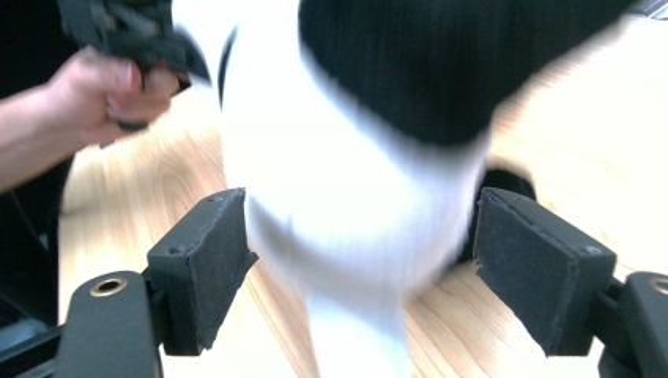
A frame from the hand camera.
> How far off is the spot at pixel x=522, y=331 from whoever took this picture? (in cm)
roughly 18.7 cm
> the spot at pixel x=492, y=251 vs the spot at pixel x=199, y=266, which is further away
the spot at pixel x=492, y=251
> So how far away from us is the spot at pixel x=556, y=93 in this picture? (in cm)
roughly 29.7 cm
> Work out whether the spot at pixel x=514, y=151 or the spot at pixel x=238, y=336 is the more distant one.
the spot at pixel x=514, y=151
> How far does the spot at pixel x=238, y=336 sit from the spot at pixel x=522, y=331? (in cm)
roughly 17.4 cm
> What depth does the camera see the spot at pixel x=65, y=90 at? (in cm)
roughly 25.7 cm
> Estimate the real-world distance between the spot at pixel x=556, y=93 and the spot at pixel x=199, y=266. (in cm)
roughly 33.4 cm
